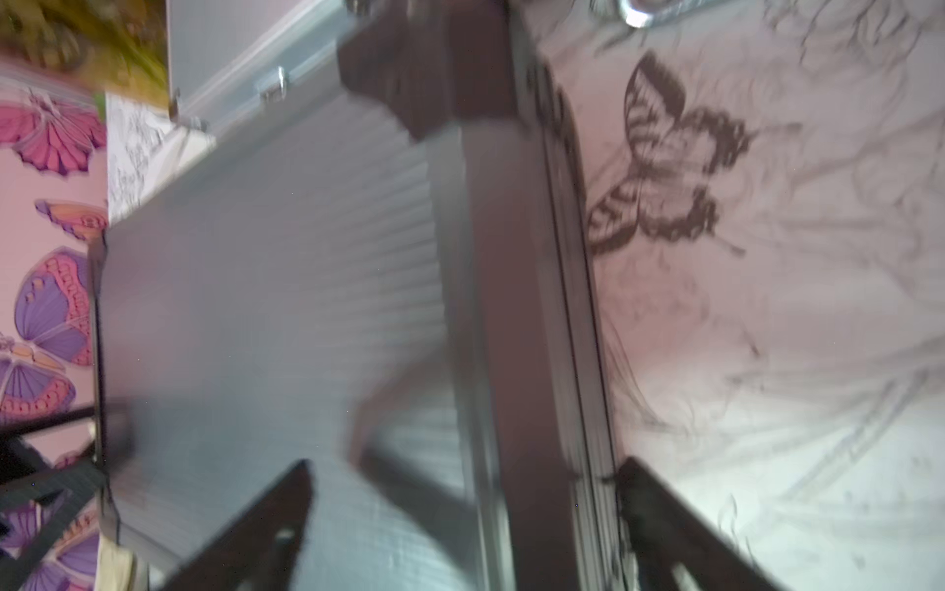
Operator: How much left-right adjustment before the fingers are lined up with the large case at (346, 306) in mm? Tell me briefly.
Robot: I'd say 38 millimeters left.
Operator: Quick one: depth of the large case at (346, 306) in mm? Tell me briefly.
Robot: 103 millimeters.
